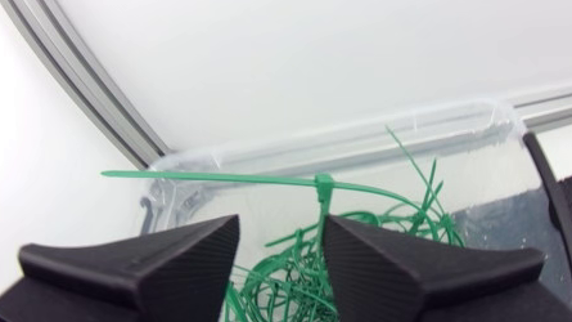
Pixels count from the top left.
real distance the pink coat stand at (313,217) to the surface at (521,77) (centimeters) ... not in view
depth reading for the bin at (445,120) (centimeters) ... 33.3
